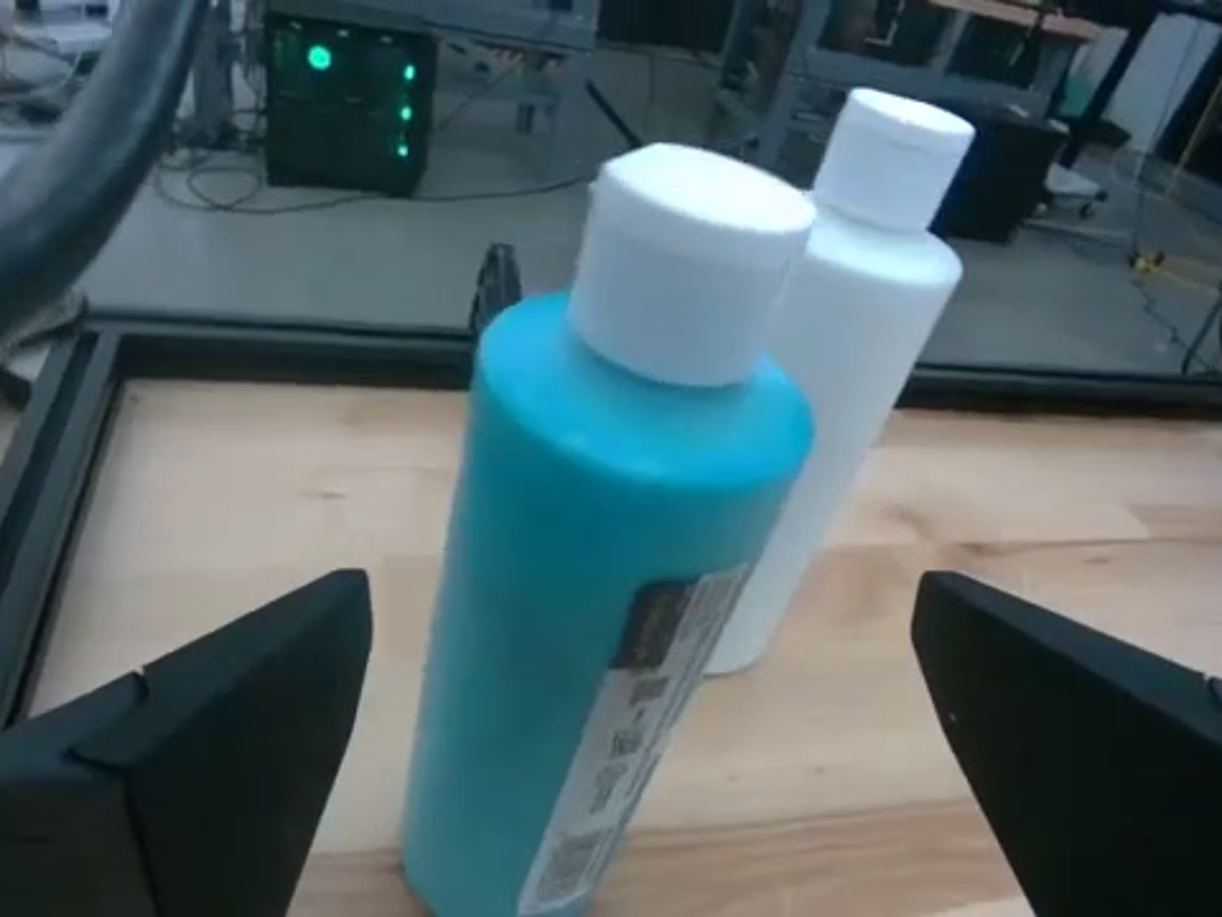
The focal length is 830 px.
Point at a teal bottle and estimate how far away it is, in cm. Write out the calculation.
Position in the image: (607, 587)
Opposite edges: (454, 514), (753, 561)
Apparent span = sqrt((753 - 454)**2 + (561 - 514)**2) = 303 px
Real span ~ 4.2 cm
Depth = focal length * real span / apparent span = 830 * 4.2 / 303 = 11.5 cm
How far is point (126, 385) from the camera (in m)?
0.300
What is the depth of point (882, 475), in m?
0.363
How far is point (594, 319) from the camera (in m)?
0.100
